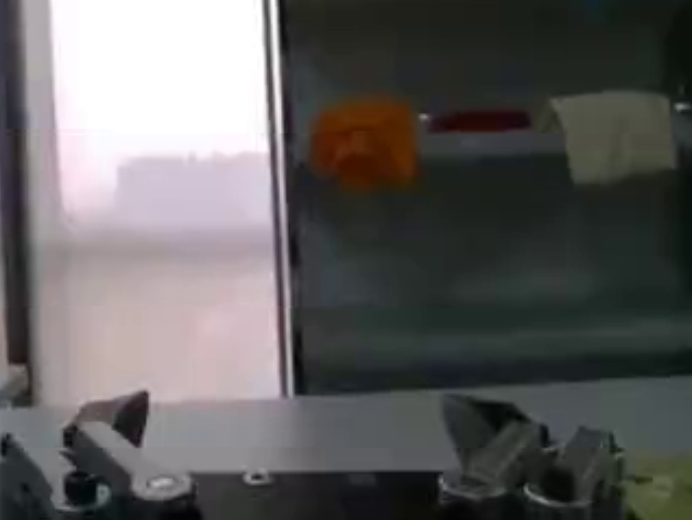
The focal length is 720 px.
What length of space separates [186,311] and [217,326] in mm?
88

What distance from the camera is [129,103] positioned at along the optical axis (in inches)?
69.96

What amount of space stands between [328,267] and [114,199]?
1.966ft

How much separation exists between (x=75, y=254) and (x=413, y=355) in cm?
98.3

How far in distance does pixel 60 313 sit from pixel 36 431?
125.4cm

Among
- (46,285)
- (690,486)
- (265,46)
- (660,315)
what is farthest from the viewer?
(46,285)

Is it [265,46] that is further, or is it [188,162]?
[188,162]

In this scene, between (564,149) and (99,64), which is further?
(99,64)

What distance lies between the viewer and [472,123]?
4.627ft

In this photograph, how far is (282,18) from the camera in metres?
1.18

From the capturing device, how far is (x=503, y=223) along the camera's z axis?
1.68m

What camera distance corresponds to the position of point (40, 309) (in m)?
1.80

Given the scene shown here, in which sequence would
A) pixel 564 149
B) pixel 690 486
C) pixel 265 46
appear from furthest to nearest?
pixel 265 46
pixel 564 149
pixel 690 486

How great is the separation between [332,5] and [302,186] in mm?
394

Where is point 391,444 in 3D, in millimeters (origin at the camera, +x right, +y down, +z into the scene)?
(34, 147, 594)

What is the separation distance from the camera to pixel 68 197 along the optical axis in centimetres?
178.3

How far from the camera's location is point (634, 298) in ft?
5.36

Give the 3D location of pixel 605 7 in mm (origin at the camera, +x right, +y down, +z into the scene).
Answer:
(571, -563, 1661)

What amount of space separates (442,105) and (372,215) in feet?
0.98

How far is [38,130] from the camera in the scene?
5.795 feet

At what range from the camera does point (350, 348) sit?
1263 millimetres

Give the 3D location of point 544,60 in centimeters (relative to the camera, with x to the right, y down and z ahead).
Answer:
(44.7, -45.8, 169.7)

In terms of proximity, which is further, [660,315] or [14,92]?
[14,92]
